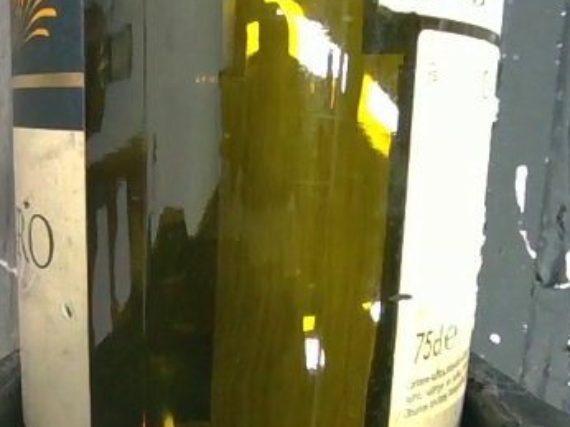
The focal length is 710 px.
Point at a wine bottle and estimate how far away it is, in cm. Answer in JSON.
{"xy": [257, 10], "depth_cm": 8.1}
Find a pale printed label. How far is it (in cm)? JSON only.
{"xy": [457, 60], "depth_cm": 8.8}
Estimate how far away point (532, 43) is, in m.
0.22
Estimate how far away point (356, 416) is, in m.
0.09
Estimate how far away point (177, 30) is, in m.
0.08
